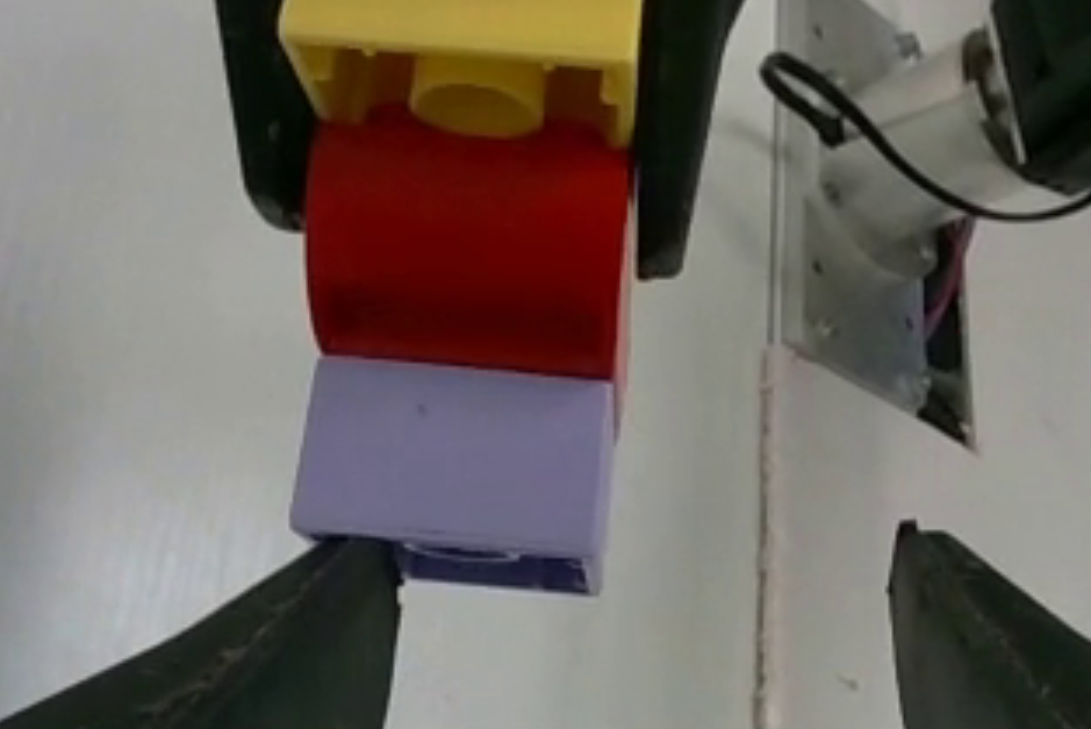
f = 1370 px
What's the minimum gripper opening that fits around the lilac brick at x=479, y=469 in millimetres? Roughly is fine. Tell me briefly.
For the lilac brick at x=479, y=469, the width is 32 mm.
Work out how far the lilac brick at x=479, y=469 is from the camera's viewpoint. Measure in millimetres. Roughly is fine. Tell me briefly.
Along the camera's viewing axis, the lilac brick at x=479, y=469 is 143 mm out.
